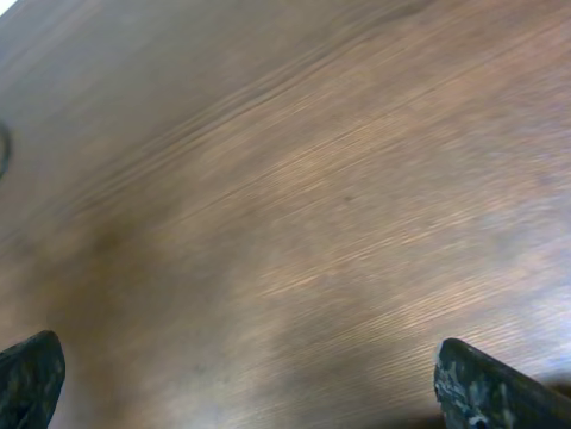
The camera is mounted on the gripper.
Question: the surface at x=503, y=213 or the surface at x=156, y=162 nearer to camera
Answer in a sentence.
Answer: Checking the surface at x=503, y=213 against the surface at x=156, y=162, the one with less depth is the surface at x=503, y=213.

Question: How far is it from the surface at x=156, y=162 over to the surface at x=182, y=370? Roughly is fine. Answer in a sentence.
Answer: Measured in 3D, the distance from the surface at x=156, y=162 to the surface at x=182, y=370 is 9 inches.

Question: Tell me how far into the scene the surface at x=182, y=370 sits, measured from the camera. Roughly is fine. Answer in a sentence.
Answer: The photo places the surface at x=182, y=370 at a depth of 15 inches.

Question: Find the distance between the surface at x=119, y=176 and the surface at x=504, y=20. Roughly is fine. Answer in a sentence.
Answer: A straight line from the surface at x=119, y=176 to the surface at x=504, y=20 would be 16 inches long.

